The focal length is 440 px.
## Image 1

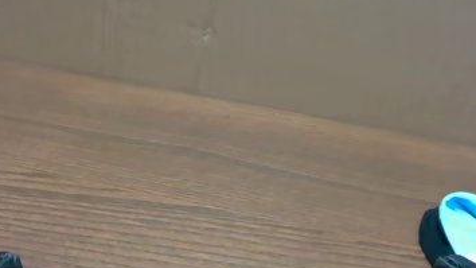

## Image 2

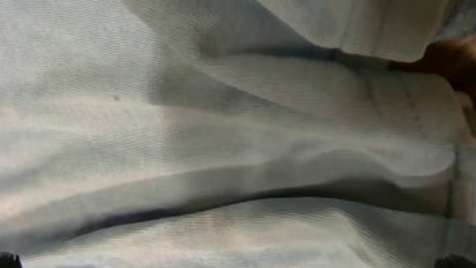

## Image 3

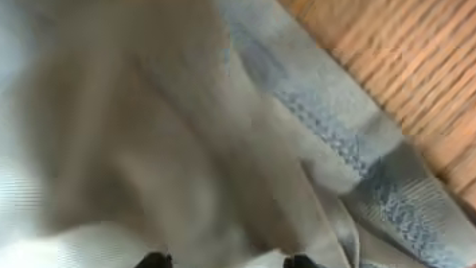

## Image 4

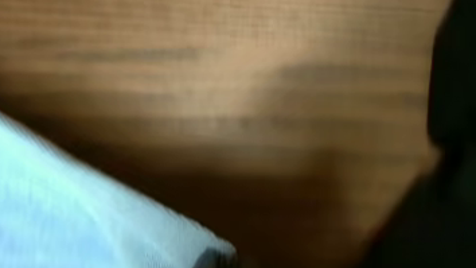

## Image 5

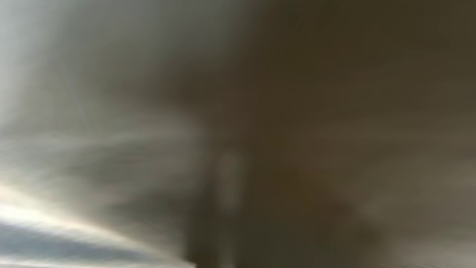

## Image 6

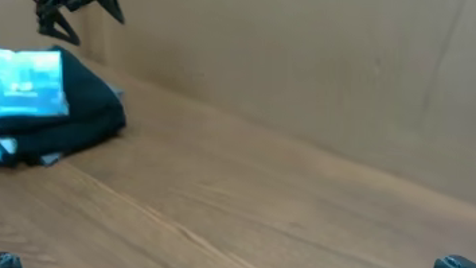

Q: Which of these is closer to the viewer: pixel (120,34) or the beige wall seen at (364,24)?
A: Pretty sure it's the beige wall seen at (364,24).
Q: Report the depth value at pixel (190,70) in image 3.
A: Roughly 0.094 m.
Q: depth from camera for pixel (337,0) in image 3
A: Looks like 0.089 m.
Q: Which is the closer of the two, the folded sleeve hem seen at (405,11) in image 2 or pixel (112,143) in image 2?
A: The nearer one is the folded sleeve hem seen at (405,11) in image 2.
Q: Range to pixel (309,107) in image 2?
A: It's 0.118 m away.
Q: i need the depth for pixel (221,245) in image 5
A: Somewhere near 0.101 m.
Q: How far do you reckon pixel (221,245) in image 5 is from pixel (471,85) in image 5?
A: Approximately 0.061 m.
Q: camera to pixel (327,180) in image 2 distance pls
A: Pixel (327,180) in image 2 sits about 0.140 m away.
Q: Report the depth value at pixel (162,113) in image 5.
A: It's 0.085 m away.
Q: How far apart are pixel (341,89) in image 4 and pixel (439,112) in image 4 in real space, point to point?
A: Somewhere around 0.036 m.
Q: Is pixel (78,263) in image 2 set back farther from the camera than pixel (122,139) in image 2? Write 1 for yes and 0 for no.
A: 1
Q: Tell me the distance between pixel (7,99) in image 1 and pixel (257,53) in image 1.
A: Straight line: 0.334 m.
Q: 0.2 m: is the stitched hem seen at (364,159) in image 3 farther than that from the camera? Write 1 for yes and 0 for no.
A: 0
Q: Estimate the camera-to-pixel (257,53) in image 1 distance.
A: Somewhere near 0.611 m.
